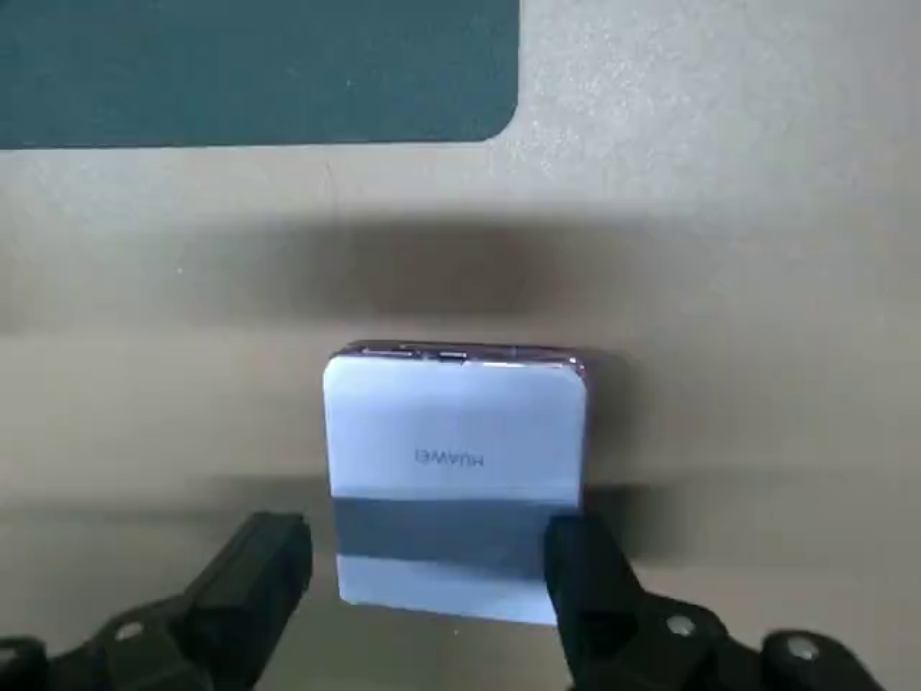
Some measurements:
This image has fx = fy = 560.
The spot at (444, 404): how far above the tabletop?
~2.3 centimeters.
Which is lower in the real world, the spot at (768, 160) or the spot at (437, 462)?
The spot at (768, 160).
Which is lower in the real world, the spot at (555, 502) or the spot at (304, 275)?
The spot at (304, 275).
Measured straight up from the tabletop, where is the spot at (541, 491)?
~2.5 centimeters.
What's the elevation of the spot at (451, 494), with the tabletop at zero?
~2.4 centimeters.
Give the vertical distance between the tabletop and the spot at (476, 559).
~2.4 centimeters.
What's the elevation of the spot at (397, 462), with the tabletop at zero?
~2.3 centimeters.
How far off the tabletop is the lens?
~15.6 centimeters.
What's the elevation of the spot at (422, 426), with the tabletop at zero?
~2.3 centimeters.
